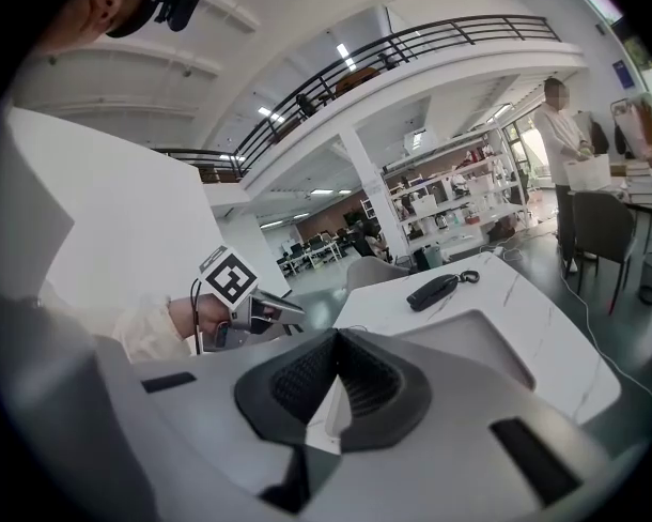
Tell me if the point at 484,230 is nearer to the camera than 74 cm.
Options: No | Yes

No

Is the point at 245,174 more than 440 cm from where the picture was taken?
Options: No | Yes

No

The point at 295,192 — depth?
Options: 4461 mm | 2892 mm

4461 mm

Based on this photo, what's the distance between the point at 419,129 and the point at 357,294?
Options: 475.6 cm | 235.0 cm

235.0 cm

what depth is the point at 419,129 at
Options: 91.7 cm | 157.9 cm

157.9 cm

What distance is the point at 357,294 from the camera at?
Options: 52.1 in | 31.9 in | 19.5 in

31.9 in

